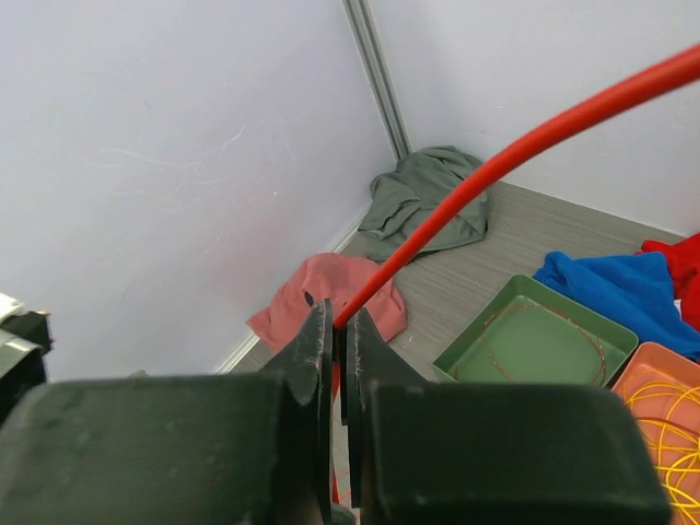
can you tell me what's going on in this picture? a dark gripper is holding a red cable above a grey surface with some crumpled cloths and a couple of trays with cables in them.
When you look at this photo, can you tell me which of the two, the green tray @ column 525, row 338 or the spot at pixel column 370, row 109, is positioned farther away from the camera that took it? spot at pixel column 370, row 109
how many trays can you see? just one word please two
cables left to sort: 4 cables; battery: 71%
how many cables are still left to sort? there are 4 cables left to sort.
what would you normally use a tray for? holding or carrying small items
